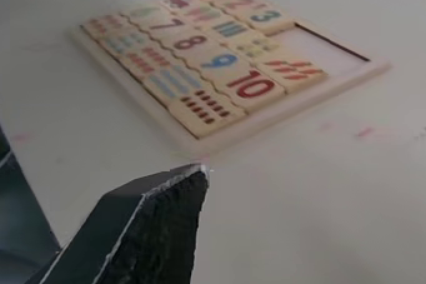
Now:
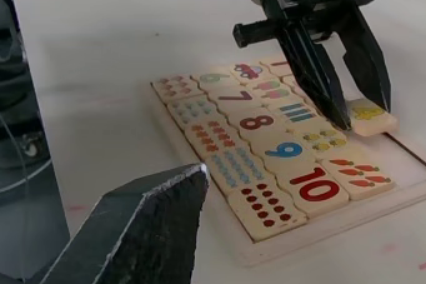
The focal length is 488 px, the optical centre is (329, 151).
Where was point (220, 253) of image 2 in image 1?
[165, 153]
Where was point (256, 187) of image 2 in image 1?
[195, 94]
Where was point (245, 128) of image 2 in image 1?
[179, 48]
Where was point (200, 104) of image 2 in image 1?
[132, 35]
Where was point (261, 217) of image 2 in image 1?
[202, 117]
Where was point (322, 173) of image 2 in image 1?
[258, 74]
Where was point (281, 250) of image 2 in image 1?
[223, 142]
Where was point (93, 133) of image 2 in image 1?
[28, 76]
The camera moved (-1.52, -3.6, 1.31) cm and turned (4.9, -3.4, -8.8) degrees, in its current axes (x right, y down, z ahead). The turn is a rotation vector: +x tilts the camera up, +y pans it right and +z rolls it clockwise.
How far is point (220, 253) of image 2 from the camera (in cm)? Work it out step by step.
Same point in image 1: (165, 153)
Lens distortion: small
With the camera's turn undone = (165, 153) rotated by (-4.9, 3.4, 8.8) degrees = (195, 172)
Disparity in y = 172 - 253 = -81 px
Pixels from centre = 172 - 151 = 21 px
Depth = (focal length × move down - pixels from centre × move ahead) / disparity = (488 × (-3.6) - 21 × 1.31) / (-81) = (-1756.8 - 27.51) / (-81) = -1784.31 / (-81) = 22.0 cm
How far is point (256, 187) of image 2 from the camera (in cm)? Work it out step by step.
Same point in image 1: (195, 94)
Lens distortion: small
With the camera's turn undone = (195, 94) rotated by (-4.9, 3.4, 8.8) degrees = (233, 119)
Disparity in y = 119 - 187 = -68 px
Pixels from centre = 119 - 151 = -32 px
Depth = (focal length × move down - pixels from centre × move ahead) / disparity = (488 × (-3.6) - (-32) × 1.31) / (-68) = (-1756.8 - (-41.92)) / (-68) = -1714.88 / (-68) = 25.2 cm
